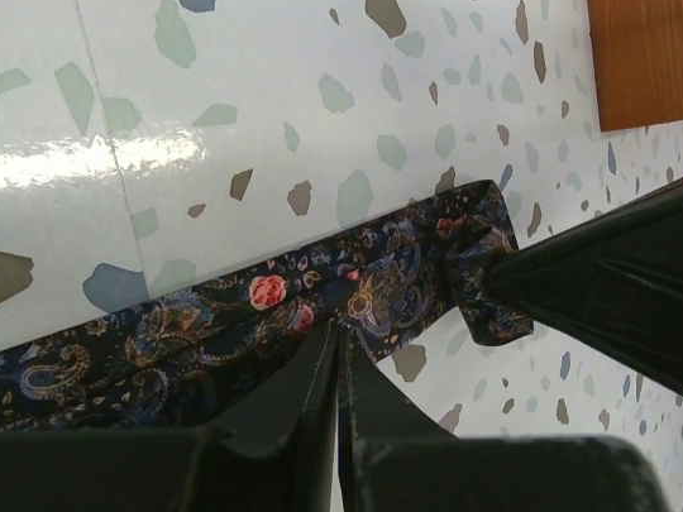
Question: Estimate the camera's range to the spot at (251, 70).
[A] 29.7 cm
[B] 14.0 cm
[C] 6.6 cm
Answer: B

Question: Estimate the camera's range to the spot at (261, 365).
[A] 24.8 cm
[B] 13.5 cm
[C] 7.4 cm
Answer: B

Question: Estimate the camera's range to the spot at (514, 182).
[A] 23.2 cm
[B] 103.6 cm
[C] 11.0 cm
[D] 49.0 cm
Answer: A

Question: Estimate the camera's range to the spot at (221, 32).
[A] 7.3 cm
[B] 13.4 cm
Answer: B

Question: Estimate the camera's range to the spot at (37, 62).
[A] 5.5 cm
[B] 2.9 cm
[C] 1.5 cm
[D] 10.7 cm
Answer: D

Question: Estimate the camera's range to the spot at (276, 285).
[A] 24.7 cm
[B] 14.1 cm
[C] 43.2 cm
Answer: B

